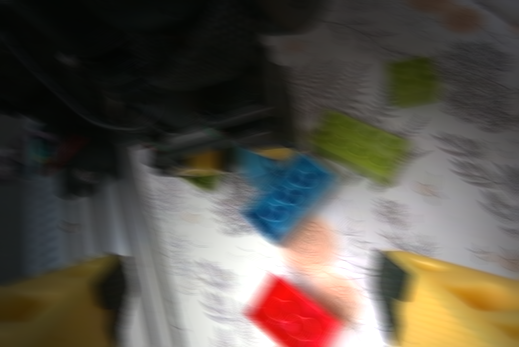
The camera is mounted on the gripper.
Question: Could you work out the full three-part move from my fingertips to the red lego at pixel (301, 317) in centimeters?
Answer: The fingertips need to go 3.2 cm to the right, 11.0 cm down and 6.7 cm forward.

